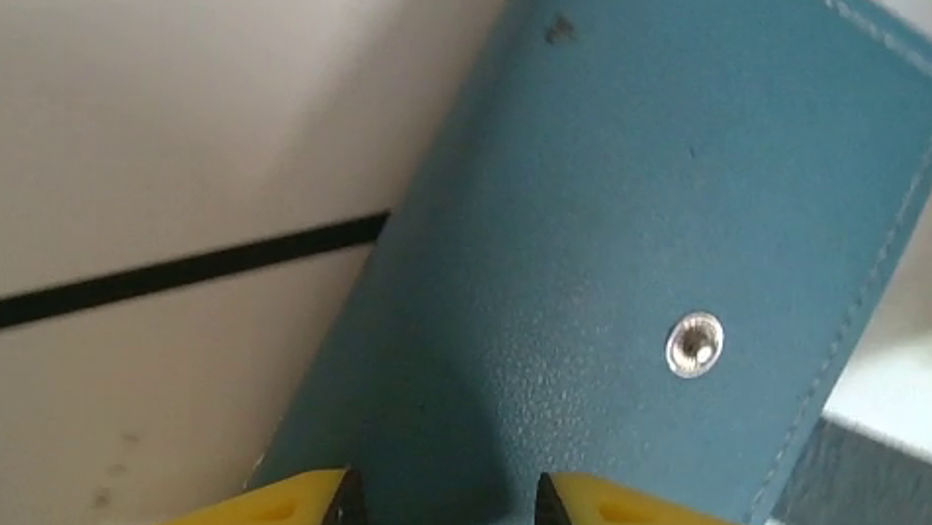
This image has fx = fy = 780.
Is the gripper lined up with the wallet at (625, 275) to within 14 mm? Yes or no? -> no
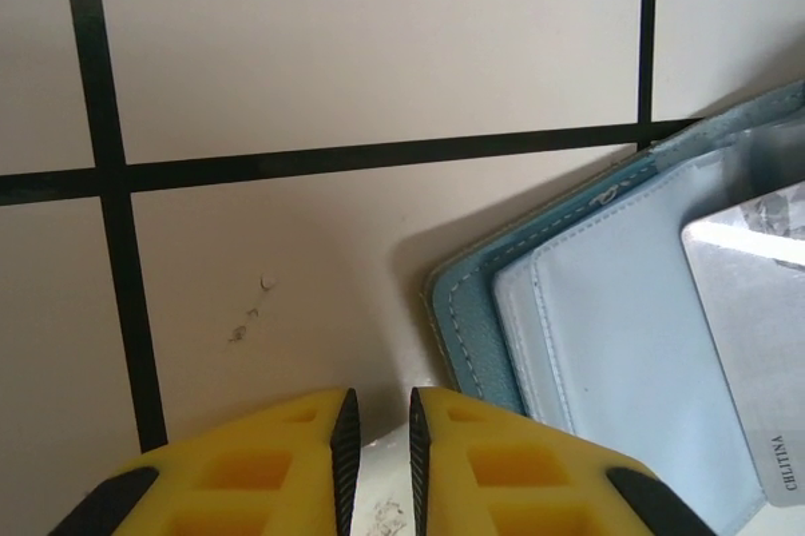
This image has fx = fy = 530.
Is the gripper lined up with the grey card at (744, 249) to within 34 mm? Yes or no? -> no
